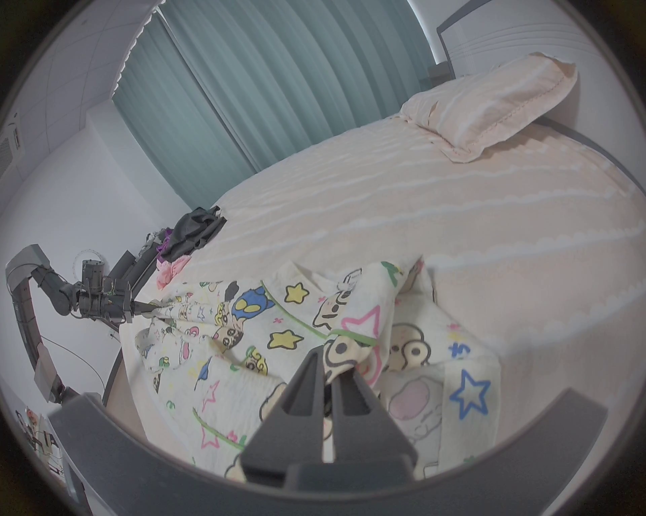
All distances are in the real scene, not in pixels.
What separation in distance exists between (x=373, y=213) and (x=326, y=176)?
0.255 metres

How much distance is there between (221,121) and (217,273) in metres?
1.782

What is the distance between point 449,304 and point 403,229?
0.099 m

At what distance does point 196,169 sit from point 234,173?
578mm

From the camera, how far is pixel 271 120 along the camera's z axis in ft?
3.944

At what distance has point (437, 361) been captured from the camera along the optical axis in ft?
0.250

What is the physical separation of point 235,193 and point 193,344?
43.64 inches

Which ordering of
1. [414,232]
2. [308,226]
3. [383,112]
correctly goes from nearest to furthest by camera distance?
1. [414,232]
2. [308,226]
3. [383,112]

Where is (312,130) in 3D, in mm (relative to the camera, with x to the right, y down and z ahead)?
(-84, -1043, 1225)

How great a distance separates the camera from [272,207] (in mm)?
442

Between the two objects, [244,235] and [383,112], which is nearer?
[244,235]

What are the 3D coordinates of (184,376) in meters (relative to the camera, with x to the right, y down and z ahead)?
(-0.161, 0.138, 0.143)

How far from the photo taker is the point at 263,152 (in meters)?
1.437

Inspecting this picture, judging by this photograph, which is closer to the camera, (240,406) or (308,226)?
(240,406)

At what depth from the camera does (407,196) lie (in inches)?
8.67

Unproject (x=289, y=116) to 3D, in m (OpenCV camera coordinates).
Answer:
(-0.276, -1.156, 1.162)

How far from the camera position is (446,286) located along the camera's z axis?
12.1cm

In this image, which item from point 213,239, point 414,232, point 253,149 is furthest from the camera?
point 253,149

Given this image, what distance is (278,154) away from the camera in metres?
1.430

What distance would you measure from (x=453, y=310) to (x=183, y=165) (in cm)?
269.1

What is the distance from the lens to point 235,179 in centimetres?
172.7

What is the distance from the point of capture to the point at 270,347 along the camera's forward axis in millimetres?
126

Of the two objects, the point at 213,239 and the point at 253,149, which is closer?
the point at 213,239
